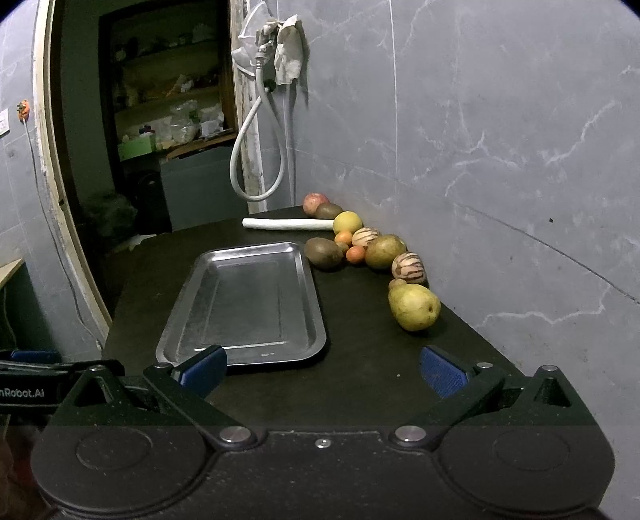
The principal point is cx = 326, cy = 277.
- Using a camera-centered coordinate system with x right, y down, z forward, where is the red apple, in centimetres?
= (-2.7, -16.8, 67.5)
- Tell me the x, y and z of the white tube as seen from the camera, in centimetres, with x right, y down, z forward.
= (-8.0, -11.1, 62.9)
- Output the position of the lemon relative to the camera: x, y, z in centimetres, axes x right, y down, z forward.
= (4.0, -10.1, 55.7)
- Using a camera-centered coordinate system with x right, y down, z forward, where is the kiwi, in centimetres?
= (-0.2, -3.6, 46.9)
